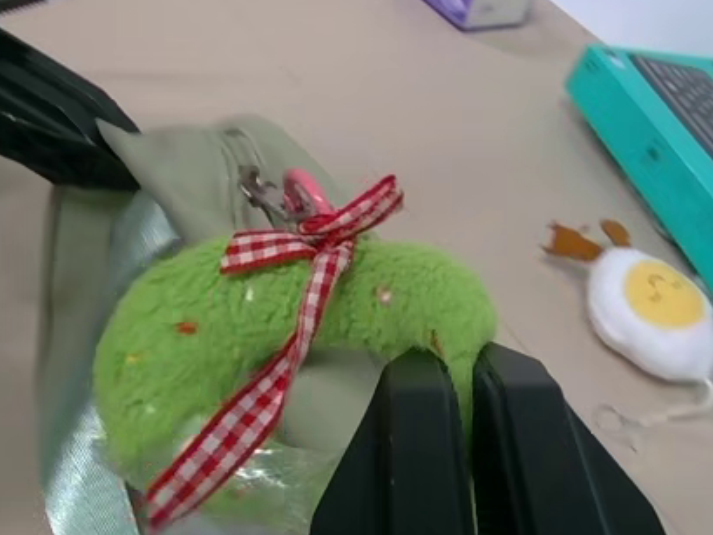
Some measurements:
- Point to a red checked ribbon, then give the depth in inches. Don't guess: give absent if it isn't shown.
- (246,415), 4.4 inches
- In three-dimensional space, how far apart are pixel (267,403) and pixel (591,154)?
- Roughly 19.9 inches in a straight line.
